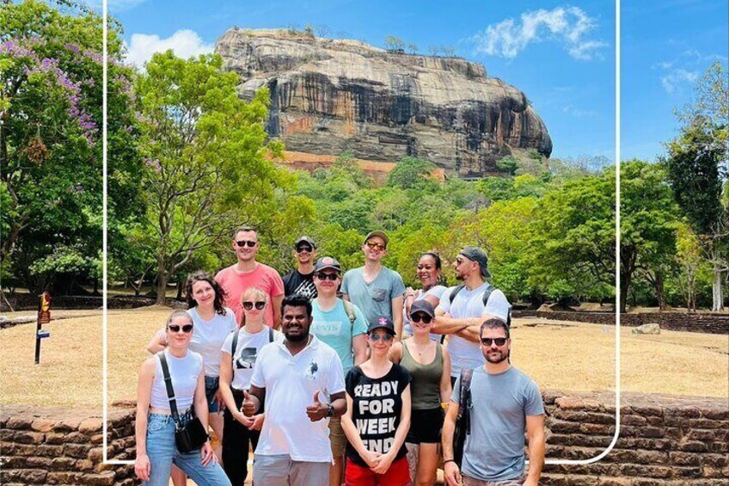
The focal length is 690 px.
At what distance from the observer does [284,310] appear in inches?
126

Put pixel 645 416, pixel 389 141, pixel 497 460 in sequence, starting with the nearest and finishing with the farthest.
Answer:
pixel 497 460, pixel 645 416, pixel 389 141

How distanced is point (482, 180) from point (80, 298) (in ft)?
46.6

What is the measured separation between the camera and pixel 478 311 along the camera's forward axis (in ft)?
12.7

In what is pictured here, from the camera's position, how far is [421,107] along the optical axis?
2009 cm

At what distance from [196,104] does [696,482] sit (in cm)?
1508

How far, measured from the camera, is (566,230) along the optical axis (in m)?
24.5

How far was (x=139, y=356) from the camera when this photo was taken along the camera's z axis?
943 centimetres

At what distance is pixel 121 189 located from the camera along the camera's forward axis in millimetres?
16734

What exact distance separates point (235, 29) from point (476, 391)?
101 feet

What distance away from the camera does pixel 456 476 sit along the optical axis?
10.8 ft

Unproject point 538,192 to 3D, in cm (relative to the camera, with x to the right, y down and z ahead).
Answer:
(719, -209, 2850)

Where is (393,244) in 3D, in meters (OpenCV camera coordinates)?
(1.24, 0.07, 29.64)

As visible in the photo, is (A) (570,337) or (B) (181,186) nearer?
(A) (570,337)

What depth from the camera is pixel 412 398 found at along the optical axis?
3.62 metres

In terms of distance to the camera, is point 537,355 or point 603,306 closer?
point 537,355

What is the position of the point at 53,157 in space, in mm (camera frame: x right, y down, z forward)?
(-6855, -1877, 15227)

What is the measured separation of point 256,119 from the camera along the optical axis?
19.3m

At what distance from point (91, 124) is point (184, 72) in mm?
3031

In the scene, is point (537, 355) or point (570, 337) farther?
point (570, 337)

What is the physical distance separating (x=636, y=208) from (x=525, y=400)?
2156 centimetres

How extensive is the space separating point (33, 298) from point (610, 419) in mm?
16297

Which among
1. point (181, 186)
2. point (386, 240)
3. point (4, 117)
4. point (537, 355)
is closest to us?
point (386, 240)
